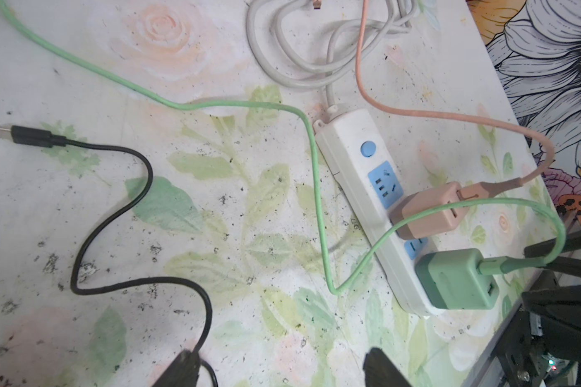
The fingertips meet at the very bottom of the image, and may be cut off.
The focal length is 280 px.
Question: In gripper-forward terms, how far away is the power strip from the tips (centimetres)?
Answer: 18.3 centimeters

Question: How should I move — left/right, up/down — so the gripper aims at the power strip (centimetres)?
Answer: Right: 6.1 centimeters, up: 2.8 centimeters

Question: Determine whether the plug seen at (456, 285) is positioned to the right of the gripper in the frame. Yes or no?
Answer: Yes

